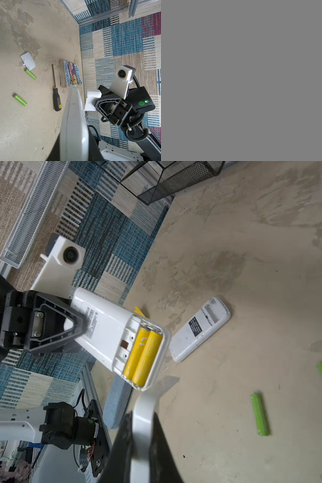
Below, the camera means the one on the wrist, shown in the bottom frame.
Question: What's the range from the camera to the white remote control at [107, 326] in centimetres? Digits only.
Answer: 17

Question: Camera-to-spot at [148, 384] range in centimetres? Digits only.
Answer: 15

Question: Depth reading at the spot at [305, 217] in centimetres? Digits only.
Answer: 30

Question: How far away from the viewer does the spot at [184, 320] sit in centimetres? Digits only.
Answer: 41

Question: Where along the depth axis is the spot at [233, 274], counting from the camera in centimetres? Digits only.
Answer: 35

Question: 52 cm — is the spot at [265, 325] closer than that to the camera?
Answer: Yes

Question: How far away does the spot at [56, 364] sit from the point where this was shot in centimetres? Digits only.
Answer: 71

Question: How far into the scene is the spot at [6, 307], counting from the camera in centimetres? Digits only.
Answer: 19

